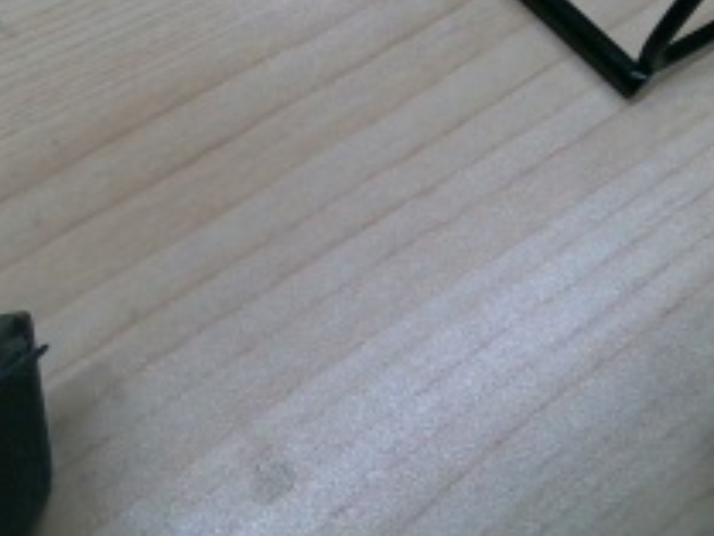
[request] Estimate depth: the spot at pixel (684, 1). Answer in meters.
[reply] 0.123
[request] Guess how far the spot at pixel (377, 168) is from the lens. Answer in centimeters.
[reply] 12.5
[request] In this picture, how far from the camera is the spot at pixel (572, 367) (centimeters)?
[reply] 11.1
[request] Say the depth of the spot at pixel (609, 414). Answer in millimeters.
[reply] 108
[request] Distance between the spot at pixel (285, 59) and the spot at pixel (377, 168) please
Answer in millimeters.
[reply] 29
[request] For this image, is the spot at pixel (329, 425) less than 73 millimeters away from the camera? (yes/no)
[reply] No.
